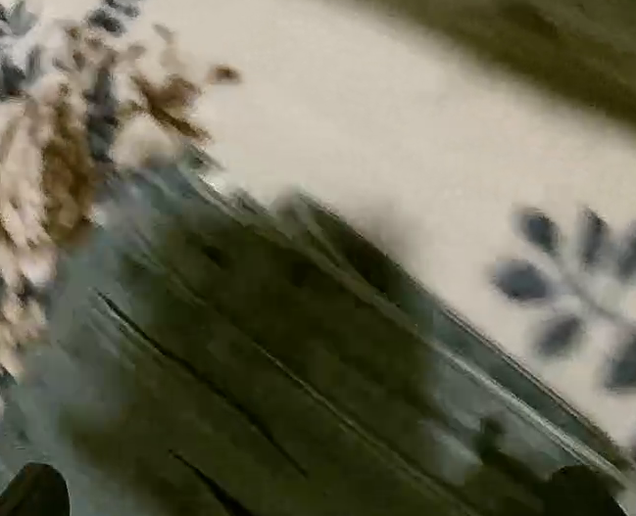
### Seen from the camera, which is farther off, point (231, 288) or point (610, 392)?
Point (231, 288).

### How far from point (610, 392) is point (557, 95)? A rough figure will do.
11 centimetres.

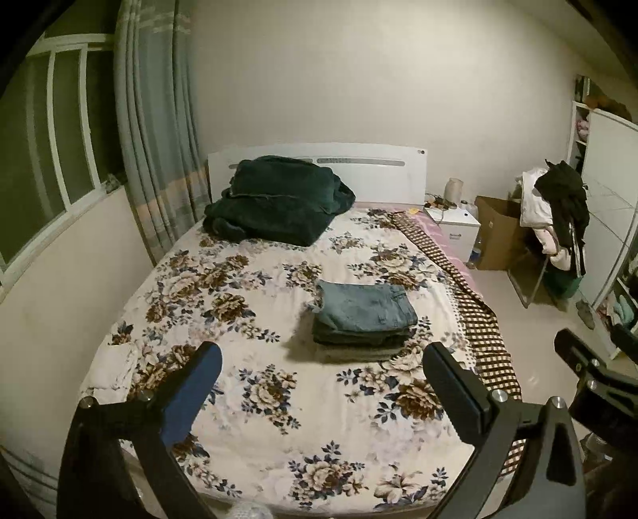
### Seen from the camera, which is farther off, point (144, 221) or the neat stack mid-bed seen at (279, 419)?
Point (144, 221).

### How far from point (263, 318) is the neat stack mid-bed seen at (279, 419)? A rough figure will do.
45 centimetres.

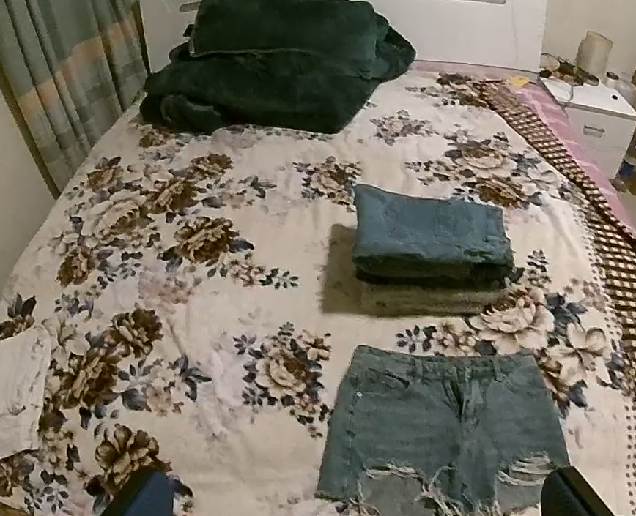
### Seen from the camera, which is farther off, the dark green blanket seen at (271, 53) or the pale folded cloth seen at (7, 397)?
The dark green blanket.

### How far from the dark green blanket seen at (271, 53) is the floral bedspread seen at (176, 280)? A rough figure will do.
95 centimetres.

